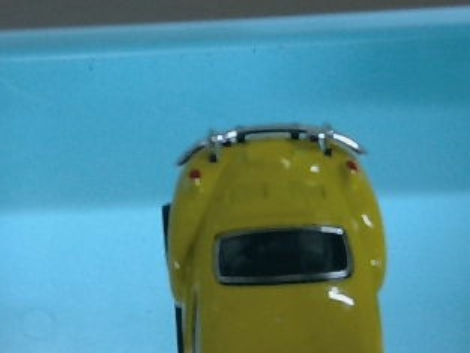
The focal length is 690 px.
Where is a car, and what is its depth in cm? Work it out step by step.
Pixel: (272, 314)
Endpoints: (181, 331), (382, 322)
Size in the image = sqrt((382 - 181)^2 + (331 - 322)^2) = 201 px
Actual size: about 4.0 cm
Distance from the camera = focal length * actual size / size in the image = 690 * 4.0 / 201 = 13.7 cm
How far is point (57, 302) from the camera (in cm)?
29.0
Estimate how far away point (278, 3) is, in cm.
27.1
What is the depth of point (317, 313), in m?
0.129
